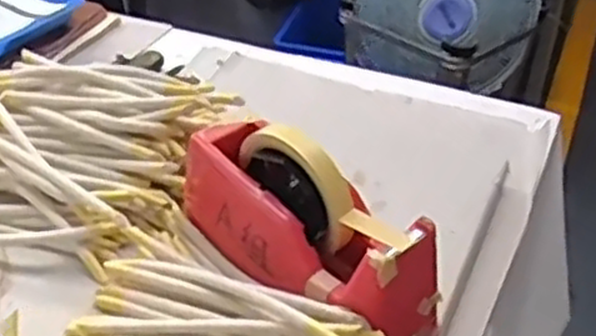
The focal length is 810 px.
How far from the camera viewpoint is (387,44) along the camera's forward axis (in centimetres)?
168.0

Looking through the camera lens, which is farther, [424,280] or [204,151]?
[204,151]

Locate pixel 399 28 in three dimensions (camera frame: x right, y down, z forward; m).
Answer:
(0.202, -0.280, 1.629)

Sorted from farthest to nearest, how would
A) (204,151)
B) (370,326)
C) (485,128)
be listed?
(485,128)
(204,151)
(370,326)

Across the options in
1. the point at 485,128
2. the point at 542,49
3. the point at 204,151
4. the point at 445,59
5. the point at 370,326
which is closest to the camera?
the point at 370,326

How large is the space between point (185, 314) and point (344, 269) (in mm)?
117

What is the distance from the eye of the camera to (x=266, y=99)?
874mm

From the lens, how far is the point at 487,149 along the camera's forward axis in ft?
2.641

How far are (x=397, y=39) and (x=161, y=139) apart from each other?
108.3 cm

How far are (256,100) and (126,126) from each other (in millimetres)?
251

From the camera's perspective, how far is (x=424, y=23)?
5.459ft

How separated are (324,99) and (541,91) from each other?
117.7 cm

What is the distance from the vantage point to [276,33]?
216.8 centimetres

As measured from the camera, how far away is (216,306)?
52.0 centimetres

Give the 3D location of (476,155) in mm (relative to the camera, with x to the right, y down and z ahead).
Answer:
(176, -12, 807)

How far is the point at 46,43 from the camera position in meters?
0.957

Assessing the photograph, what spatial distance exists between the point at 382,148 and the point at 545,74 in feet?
3.759

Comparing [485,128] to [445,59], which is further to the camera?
[445,59]

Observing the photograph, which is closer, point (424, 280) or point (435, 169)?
point (424, 280)

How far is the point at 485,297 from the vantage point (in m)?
0.741

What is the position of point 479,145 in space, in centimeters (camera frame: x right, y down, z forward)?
(17.9, -2.2, 80.9)

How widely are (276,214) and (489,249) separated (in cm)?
28.3

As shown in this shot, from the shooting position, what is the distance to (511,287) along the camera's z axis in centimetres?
96.4
